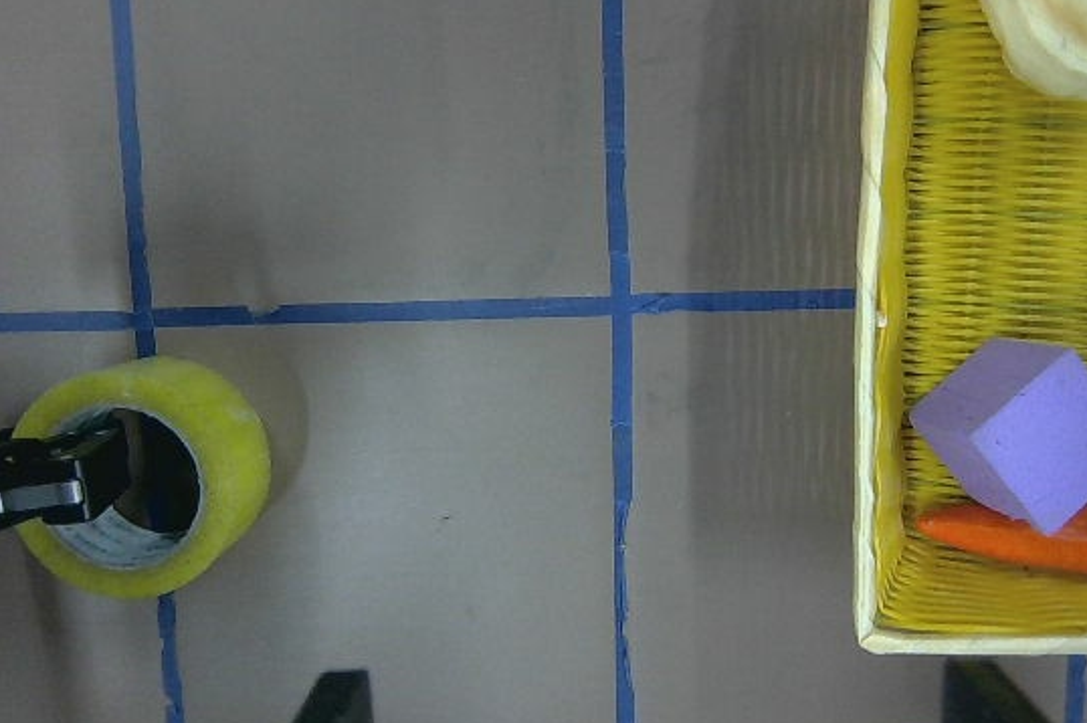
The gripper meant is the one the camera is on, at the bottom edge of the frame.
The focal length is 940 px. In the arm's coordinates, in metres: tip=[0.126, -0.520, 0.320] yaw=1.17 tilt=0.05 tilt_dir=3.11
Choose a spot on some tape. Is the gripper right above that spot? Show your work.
Tape: pixel (118, 558)
Spot straight below the gripper: (621, 425)
Offset right in the image: about -0.245 m
Offset up in the image: about -0.056 m
Image right, in the arm's axes = (cos(yaw), sin(yaw)) = (cos(1.17), sin(1.17)) = (0.390, 0.921)
Image up, in the arm's axes = (-sin(yaw), cos(yaw)) = (-0.921, 0.390)
Move = offset right * image right + offset up * image up = -0.245 * (0.390, 0.921) + (-0.056) * (-0.921, 0.390) = (-0.044, -0.247) m
Target = tip + move = (0.126, -0.520) + (-0.044, -0.247) = (0.082, -0.767) m
Distance to move = sqrt((-0.044)^2 + (-0.247)^2) = 0.251 m
Lined up (within 0.02 m)? 0.251 >= 0.02, so no
